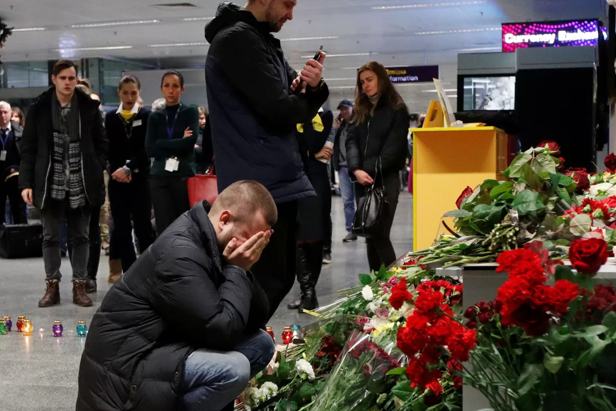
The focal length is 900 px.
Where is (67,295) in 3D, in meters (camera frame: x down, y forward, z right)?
(0.63, 6.21, -1.68)

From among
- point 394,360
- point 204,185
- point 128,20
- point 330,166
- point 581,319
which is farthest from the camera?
point 330,166

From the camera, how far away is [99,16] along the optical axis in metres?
14.7

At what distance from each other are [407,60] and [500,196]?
1977 centimetres

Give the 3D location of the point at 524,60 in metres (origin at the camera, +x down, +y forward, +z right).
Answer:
(-1.87, 11.70, 2.79)

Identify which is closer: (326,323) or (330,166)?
(326,323)

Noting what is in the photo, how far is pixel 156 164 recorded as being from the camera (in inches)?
240

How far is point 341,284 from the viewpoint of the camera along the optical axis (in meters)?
6.41

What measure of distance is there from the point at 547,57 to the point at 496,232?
398 inches

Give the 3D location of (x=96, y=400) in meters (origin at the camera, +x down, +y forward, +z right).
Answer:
(0.53, 2.41, -0.57)

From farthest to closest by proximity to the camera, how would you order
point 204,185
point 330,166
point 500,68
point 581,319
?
1. point 330,166
2. point 500,68
3. point 204,185
4. point 581,319

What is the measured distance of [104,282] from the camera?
691 centimetres

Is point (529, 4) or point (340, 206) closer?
point (529, 4)

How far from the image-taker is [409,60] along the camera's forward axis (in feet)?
70.5

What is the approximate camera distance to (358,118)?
5635mm

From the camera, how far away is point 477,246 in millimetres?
2114

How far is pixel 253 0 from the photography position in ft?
10.1

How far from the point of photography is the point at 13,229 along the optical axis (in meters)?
9.18

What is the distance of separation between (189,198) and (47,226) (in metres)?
0.95

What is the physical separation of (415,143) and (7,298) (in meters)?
3.03

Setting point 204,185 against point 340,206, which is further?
point 340,206

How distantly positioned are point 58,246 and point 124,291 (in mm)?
3395

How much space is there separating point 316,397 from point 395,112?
3.30 metres
